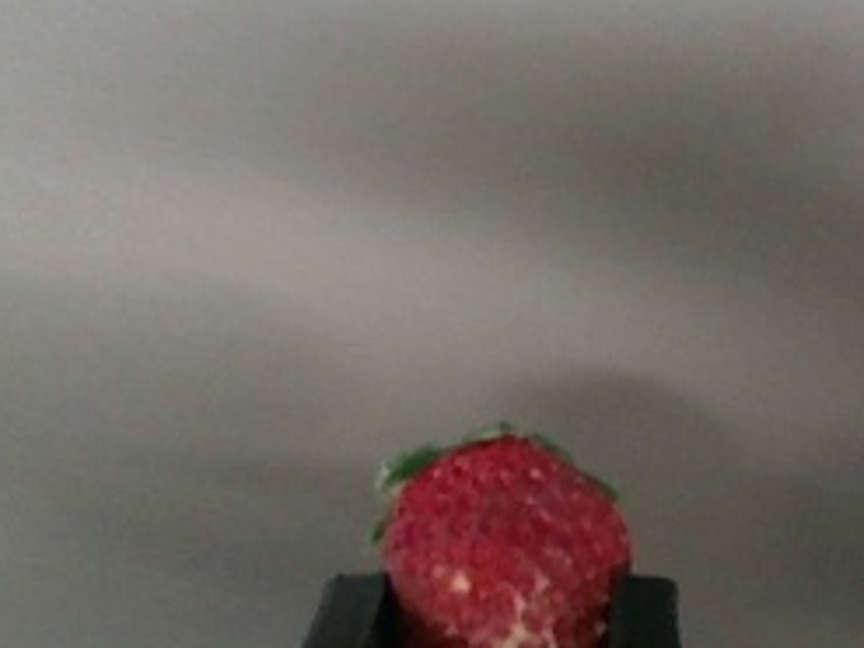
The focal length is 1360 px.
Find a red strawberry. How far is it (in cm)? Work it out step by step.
Pixel: (505, 541)
Edge pixels: (382, 553), (606, 609)
Span in pixels = sqrt((606 - 382)^2 + (609 - 553)^2) = 231 px
True span: about 2.5 cm
Distance from the camera = focal length * true span / span in pixels = 1360 * 2.5 / 231 = 14.7 cm
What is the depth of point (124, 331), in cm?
21.3
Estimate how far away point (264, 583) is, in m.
0.22
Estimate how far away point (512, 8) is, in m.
0.20
